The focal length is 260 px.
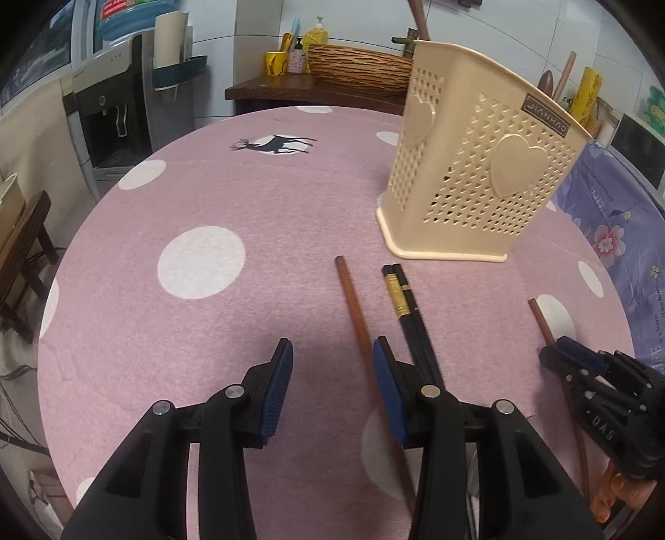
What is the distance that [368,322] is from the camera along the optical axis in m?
0.15

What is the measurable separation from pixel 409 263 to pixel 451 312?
0.05 meters

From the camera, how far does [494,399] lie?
12.9 cm

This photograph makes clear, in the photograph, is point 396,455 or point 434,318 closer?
point 396,455

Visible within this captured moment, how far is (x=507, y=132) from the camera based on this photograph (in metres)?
0.10

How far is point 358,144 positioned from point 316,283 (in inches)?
9.71

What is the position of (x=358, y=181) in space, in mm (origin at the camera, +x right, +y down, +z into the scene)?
(26, -102, 254)

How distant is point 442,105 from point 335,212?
131mm

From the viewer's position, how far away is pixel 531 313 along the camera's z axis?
17.7 centimetres

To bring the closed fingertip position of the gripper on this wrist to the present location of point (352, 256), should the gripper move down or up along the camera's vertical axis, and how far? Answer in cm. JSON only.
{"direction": "up", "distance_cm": 5.1}

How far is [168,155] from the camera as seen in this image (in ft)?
0.86

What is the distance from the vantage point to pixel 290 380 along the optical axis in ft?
0.42

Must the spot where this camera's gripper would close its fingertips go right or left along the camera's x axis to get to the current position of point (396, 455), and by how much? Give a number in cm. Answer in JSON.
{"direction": "right", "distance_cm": 3.3}

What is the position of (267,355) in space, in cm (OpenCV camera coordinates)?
(-3.6, 4.3, 13.4)

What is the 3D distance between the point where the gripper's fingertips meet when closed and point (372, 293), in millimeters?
52

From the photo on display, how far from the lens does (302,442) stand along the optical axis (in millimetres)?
107

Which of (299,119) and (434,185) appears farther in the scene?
(299,119)

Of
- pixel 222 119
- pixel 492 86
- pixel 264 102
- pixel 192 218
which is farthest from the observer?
pixel 222 119

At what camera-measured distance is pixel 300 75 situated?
2.379ft

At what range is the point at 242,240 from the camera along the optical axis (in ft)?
0.60

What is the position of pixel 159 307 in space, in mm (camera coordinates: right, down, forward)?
(-114, 19, 139)

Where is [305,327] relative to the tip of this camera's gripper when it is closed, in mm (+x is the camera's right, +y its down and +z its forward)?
(-16, -6, 17)

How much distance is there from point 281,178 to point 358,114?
301 millimetres

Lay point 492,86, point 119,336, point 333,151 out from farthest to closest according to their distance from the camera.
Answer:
point 333,151, point 119,336, point 492,86

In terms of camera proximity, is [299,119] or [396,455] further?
[299,119]

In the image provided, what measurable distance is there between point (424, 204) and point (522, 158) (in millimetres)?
79

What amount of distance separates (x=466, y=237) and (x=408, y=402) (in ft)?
0.51
